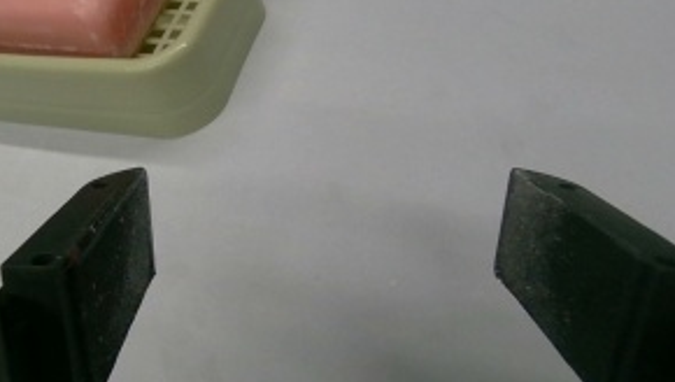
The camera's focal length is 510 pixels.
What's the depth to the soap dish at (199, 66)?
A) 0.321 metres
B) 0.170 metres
B
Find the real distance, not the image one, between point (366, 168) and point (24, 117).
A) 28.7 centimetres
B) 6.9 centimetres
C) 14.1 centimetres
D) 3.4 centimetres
C
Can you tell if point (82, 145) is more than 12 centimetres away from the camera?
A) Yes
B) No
A
